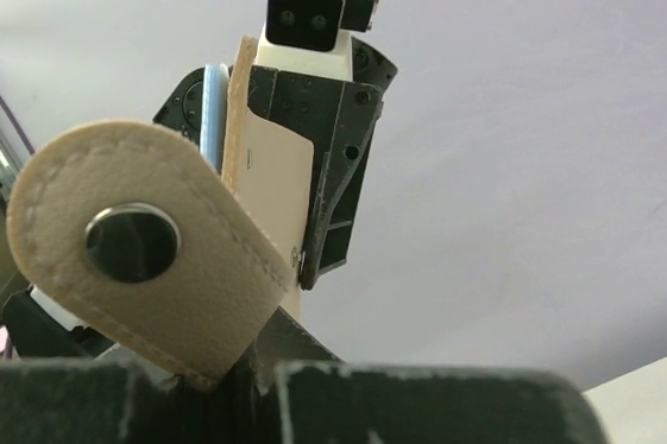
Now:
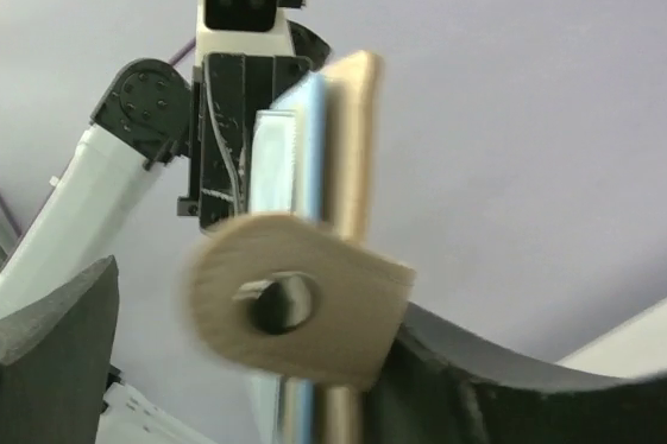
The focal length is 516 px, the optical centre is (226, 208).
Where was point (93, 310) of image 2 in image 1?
on the gripper
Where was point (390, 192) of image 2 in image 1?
[432, 201]
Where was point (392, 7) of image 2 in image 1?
[450, 13]
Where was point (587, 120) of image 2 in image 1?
[648, 141]
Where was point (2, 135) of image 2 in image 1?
[54, 119]
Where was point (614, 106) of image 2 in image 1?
out of view
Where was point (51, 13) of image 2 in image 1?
[107, 2]
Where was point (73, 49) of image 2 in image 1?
[126, 38]
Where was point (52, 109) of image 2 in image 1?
[103, 97]
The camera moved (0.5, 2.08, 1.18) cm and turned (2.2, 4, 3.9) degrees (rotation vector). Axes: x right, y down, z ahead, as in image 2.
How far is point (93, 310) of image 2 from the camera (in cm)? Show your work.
In image 1: it moves with the camera, so can't triangulate
Estimated depth ≈ 12.5 cm
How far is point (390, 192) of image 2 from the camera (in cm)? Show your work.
In image 1: (432, 201)
Lens distortion: small
Corrected for the turn = (432, 201) rotated by (-2.2, -4, -3.9) degrees = (391, 208)
Disparity in y = 208 − 192 = 16 px
Pixels from centre = 208 − 208 = 0 px
Depth = (focal length × move down − pixels from centre × move ahead) / disparity = (516 × 2.08 − 0 × 1.18) / 16 = (1073.28 − 0) / 16 = 1073.28 / 16 = 67.1 cm
